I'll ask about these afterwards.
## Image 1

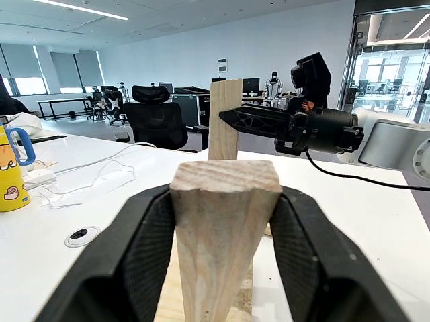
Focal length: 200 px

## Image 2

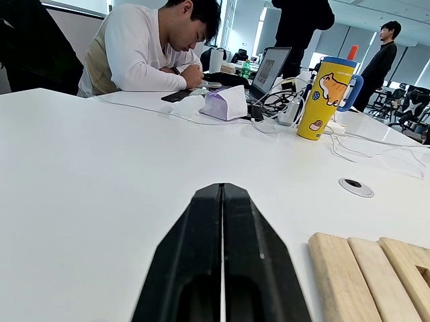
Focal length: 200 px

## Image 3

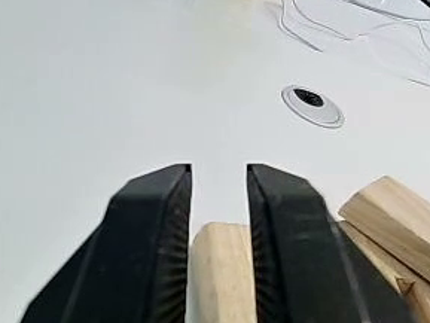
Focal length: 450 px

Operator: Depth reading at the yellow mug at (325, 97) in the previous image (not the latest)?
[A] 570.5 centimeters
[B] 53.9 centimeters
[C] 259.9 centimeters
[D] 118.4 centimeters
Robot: [B] 53.9 centimeters
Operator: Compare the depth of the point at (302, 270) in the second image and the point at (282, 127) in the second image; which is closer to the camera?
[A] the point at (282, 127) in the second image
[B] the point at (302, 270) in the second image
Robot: [B] the point at (302, 270) in the second image
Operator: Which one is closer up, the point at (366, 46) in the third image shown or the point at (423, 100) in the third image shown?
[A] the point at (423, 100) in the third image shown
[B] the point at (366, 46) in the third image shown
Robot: [A] the point at (423, 100) in the third image shown
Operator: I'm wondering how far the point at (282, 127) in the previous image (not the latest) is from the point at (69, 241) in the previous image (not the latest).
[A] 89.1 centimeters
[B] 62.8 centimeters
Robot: [B] 62.8 centimeters
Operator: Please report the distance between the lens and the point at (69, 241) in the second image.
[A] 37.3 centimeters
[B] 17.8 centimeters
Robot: [B] 17.8 centimeters
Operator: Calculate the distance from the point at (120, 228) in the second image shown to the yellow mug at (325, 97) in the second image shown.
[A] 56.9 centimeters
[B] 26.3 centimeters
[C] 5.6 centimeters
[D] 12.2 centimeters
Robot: [A] 56.9 centimeters
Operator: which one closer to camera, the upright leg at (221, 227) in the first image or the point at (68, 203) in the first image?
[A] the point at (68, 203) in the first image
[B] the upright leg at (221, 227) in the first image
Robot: [B] the upright leg at (221, 227) in the first image
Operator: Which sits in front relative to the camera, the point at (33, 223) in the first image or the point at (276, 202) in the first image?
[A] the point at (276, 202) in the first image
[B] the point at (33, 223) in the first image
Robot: [A] the point at (276, 202) in the first image
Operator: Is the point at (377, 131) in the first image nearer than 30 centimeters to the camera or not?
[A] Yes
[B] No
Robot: [A] Yes
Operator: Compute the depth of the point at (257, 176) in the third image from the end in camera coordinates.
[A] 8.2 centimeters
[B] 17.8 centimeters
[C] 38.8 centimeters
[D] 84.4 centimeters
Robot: [A] 8.2 centimeters
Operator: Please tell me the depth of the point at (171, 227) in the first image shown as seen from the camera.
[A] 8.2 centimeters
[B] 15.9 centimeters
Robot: [A] 8.2 centimeters
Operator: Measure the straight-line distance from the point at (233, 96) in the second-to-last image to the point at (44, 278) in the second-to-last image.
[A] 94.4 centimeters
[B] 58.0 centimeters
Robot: [B] 58.0 centimeters
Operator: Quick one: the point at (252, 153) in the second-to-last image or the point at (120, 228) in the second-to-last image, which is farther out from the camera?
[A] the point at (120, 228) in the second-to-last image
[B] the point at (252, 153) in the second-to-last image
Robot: [B] the point at (252, 153) in the second-to-last image
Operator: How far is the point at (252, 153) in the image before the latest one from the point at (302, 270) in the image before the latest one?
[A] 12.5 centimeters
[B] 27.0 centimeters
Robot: [B] 27.0 centimeters
